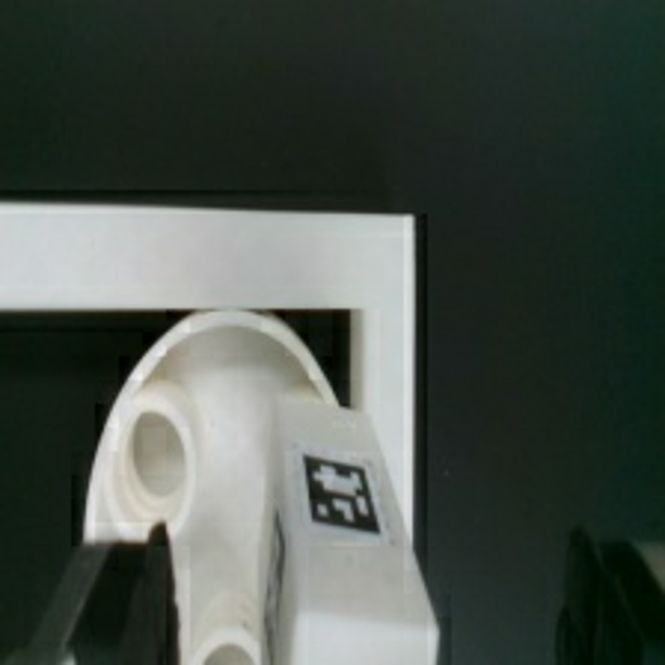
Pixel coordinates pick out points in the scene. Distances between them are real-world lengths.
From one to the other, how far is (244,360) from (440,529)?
3.99 inches

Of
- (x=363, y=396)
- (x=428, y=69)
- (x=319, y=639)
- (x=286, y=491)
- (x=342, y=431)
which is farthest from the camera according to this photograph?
(x=428, y=69)

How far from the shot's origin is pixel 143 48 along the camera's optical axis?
0.189 metres

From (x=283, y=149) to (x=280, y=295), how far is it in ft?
0.145

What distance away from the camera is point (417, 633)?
11.1 cm

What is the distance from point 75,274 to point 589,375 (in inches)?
8.76

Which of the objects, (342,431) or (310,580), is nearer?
(310,580)

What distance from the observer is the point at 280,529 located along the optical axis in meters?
0.132

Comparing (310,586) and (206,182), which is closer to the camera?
(310,586)

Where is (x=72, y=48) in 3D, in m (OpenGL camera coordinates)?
(-0.104, 0.062, -0.185)

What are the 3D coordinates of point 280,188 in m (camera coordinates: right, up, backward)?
(-0.024, 0.033, -0.200)

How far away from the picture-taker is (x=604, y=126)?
0.221 meters

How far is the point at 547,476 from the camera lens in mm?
226

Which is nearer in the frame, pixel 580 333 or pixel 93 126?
pixel 93 126

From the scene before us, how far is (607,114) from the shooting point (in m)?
0.221

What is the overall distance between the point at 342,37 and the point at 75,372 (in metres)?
0.135

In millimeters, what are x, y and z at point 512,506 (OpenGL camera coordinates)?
(83, -48, -224)

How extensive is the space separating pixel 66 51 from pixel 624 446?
0.269 meters

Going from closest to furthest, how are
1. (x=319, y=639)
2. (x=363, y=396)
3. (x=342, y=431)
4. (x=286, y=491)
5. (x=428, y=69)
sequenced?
1. (x=319, y=639)
2. (x=286, y=491)
3. (x=342, y=431)
4. (x=363, y=396)
5. (x=428, y=69)

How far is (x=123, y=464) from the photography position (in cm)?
17.6

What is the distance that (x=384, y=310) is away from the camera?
0.180 metres

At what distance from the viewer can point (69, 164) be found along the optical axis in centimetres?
18.7

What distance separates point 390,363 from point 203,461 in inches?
3.15
